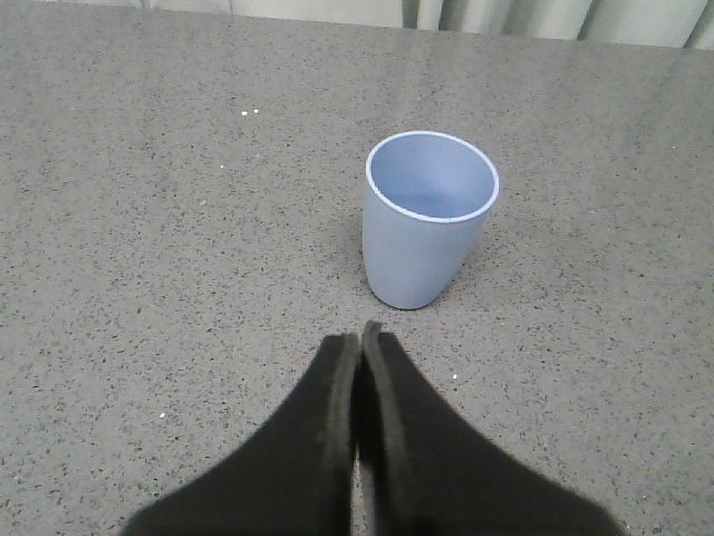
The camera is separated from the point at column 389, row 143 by 13.1 in.
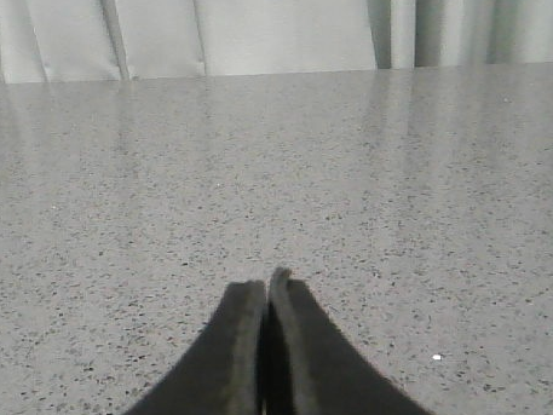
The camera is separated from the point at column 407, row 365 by 9.0 in.
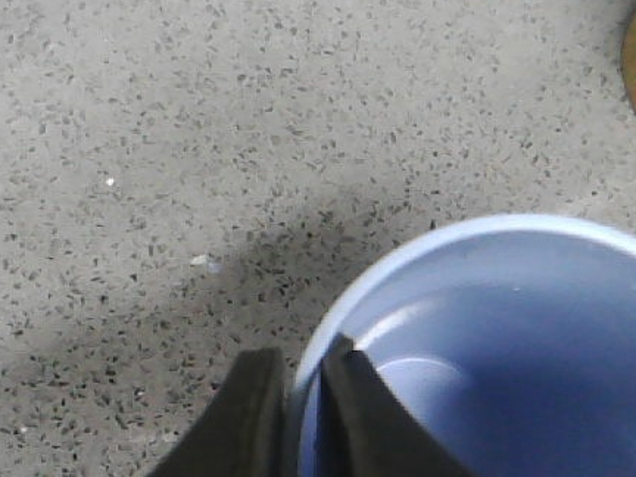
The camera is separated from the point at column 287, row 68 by 9.2 in.
